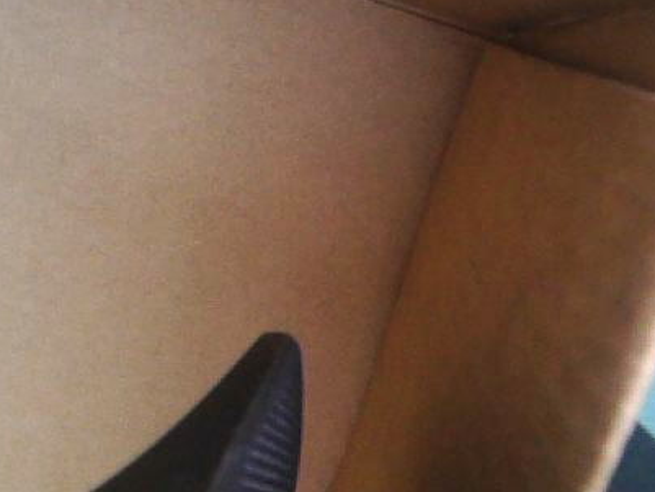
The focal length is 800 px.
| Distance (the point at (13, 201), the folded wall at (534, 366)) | 13 centimeters. |
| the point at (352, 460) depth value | 18 centimeters. |
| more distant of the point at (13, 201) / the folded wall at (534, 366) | The point at (13, 201). |
